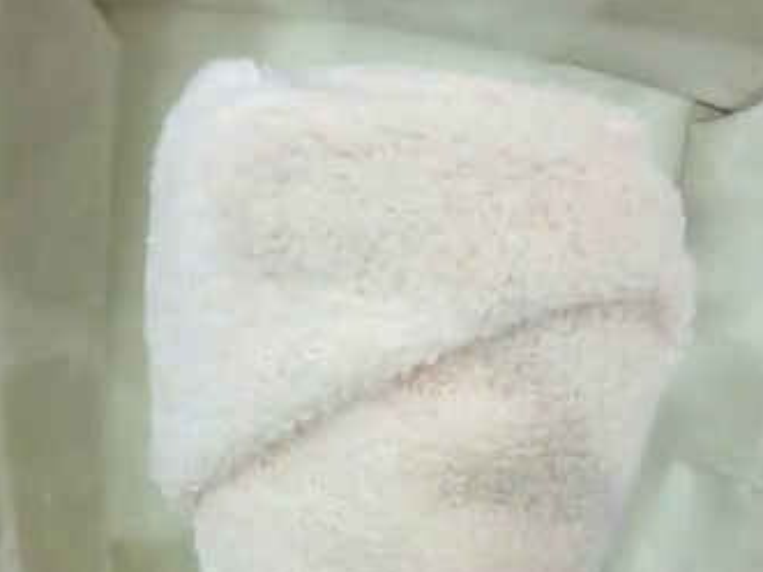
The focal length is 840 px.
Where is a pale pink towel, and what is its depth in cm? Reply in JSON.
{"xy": [411, 409], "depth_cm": 9.2}
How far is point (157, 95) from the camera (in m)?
0.211
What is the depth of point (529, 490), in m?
0.097
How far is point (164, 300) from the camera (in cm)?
9.7
